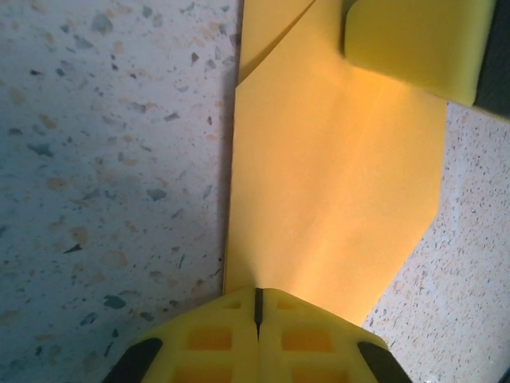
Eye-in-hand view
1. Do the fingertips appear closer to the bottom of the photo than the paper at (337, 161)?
Yes.
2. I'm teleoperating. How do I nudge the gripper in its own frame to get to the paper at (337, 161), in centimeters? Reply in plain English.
Approximately 2.5 cm right, 3.6 cm up and 2.6 cm forward.
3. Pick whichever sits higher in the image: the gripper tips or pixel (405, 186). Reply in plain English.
In the image, pixel (405, 186) appears higher than the gripper tips.
